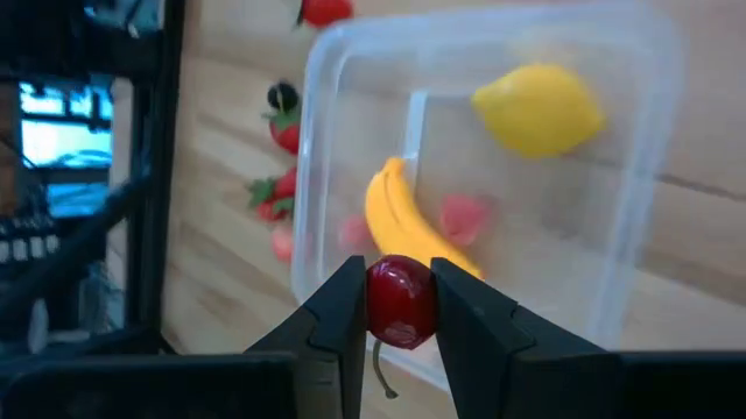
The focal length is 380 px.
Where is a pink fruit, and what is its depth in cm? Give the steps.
Location: (464, 210)
Edge pixels: (460, 245), (469, 196)
Apparent size = √((469 − 460)² + (245 − 196)²) = 50 px
Physical size ≈ 3.1 cm
Depth = focal length × physical size ÷ apparent size = 380 × 3.1 ÷ 50 = 23.6 cm
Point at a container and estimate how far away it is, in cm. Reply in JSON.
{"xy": [398, 69], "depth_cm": 25.5}
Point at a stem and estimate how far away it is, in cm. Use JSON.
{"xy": [392, 395], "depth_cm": 28.4}
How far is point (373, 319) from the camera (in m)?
0.092
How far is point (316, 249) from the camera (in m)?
0.241
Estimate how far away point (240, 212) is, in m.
0.382
